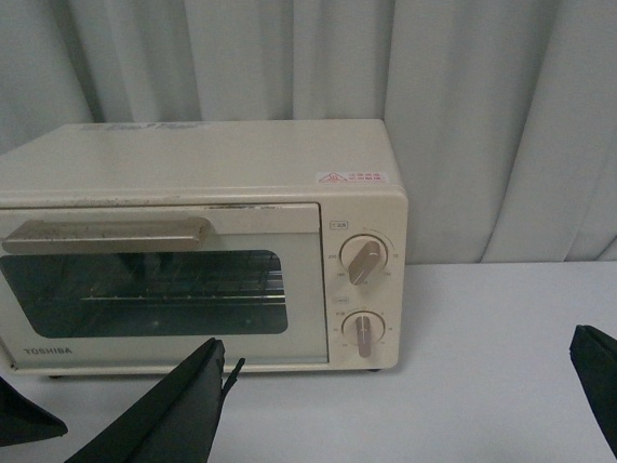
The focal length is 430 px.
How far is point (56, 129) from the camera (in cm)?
46.1
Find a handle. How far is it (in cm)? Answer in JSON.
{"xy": [37, 238], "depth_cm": 29.1}
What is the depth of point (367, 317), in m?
0.364
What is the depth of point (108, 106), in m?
0.476
